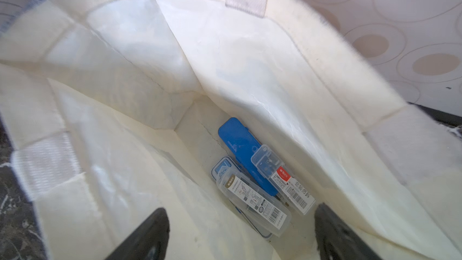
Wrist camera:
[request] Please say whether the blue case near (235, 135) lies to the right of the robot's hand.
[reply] no
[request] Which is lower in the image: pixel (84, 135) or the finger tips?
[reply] the finger tips
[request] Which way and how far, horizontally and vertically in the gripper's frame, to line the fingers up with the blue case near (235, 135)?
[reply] left by 13 mm, then down by 113 mm
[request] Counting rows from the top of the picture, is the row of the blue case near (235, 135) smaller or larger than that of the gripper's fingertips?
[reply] smaller
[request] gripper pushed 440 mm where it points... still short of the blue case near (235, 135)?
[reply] no
